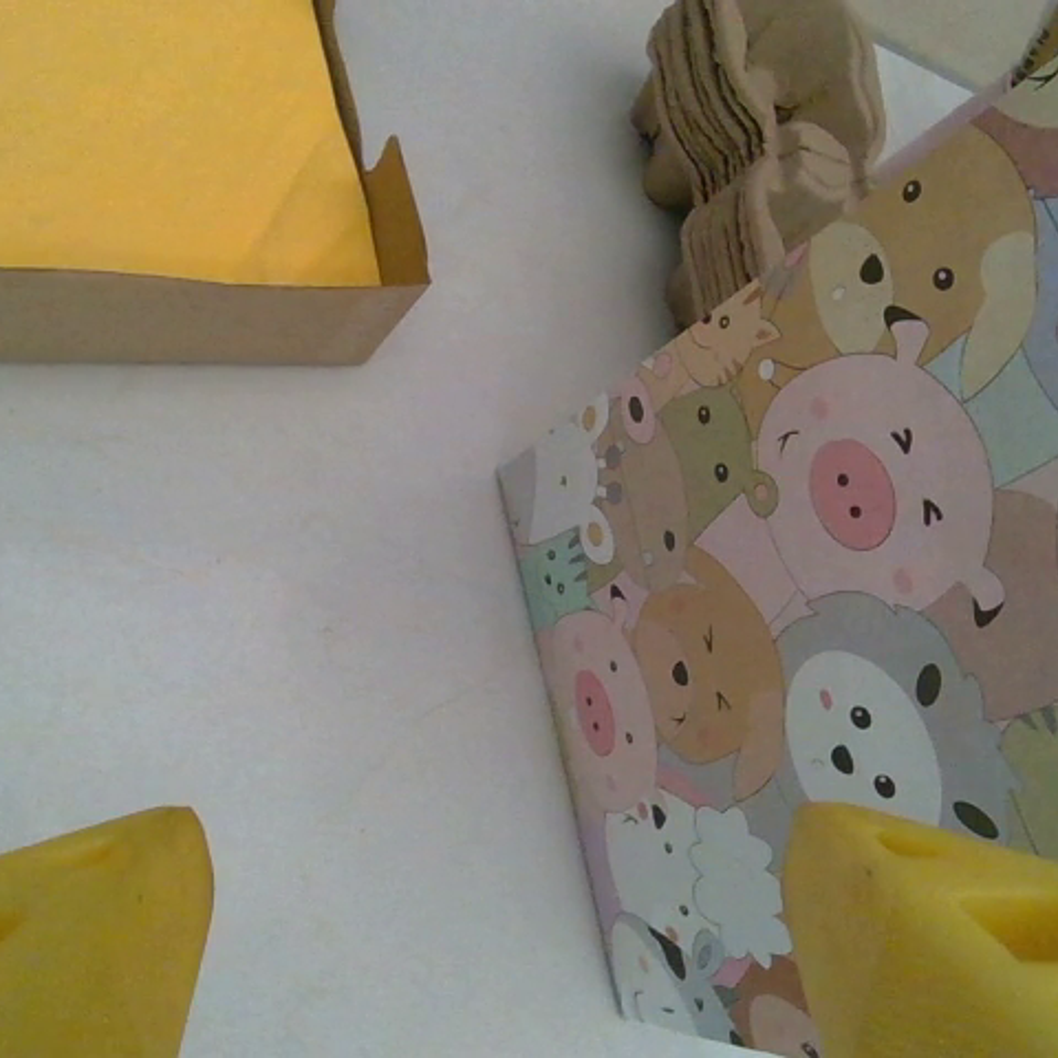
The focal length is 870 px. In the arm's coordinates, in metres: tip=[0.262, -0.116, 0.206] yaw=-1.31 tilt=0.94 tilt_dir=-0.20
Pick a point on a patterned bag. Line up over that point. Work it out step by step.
Patterned bag: pixel (834, 620)
Where the gripper would land: (156, 856)
Error right in the picture ≈ 0.128 m
Error up in the picture ≈ 0.052 m
Picture right, in the arm's axes = (cos(yaw), sin(yaw)) = (cos(-1.31), sin(-1.31)) = (0.258, -0.966)
Picture up, in the arm's axes = (-sin(yaw), cos(yaw)) = (0.966, 0.258)
Move = error right × picture right + error up × picture up = 0.128 × (0.258, -0.966) + 0.052 × (0.966, 0.258) = (0.083, -0.110) m
Target = tip + move = (0.262, -0.116) + (0.083, -0.110) = (0.345, -0.226) m
Distance to move = √(0.083² + (-0.110)²) = 0.138 m
Lined up before moving (within 0.02 m)? 0.138 ≥ 0.02, so no
